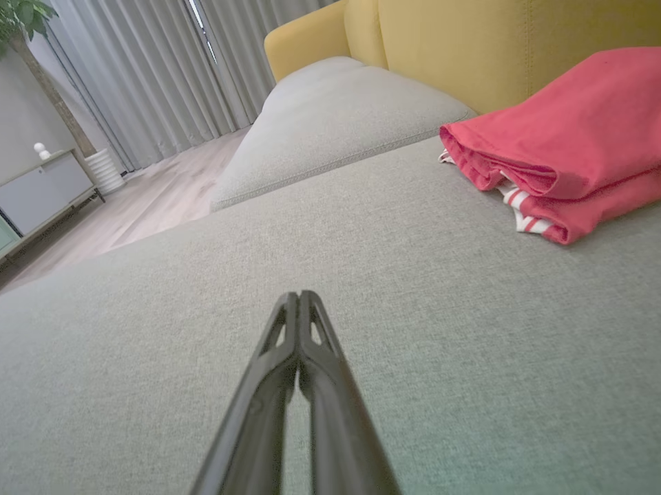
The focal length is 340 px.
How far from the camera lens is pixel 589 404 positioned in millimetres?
146

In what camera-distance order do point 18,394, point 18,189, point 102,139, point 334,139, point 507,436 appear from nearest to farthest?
point 507,436 < point 18,394 < point 334,139 < point 18,189 < point 102,139

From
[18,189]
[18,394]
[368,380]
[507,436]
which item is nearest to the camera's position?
[507,436]

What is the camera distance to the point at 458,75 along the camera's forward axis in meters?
0.741

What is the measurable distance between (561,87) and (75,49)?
165.32 inches

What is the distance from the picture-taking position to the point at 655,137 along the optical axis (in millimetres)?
233

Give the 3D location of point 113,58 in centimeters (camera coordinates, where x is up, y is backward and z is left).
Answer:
(182.0, -314.3, 207.5)

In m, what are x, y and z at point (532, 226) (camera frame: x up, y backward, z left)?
(0.013, -0.232, -0.129)

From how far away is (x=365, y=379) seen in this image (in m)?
0.178

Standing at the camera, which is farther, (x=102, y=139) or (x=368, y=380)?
(x=102, y=139)

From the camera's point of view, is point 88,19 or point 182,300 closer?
point 182,300

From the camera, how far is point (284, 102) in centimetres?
121.5

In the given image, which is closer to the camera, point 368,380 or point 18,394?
point 368,380

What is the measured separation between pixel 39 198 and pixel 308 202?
8.627 ft

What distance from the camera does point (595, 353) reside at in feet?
0.530

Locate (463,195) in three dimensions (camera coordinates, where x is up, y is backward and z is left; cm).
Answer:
(4.2, -29.4, -10.8)

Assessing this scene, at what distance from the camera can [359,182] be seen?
1.267 ft

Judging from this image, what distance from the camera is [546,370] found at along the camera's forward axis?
0.528 feet

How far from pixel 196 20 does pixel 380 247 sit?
145.54 inches

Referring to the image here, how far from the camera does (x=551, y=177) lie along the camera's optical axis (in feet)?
0.737

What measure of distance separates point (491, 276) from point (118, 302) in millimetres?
326

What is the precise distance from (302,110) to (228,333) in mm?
834

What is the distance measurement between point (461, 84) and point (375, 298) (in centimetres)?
66.1
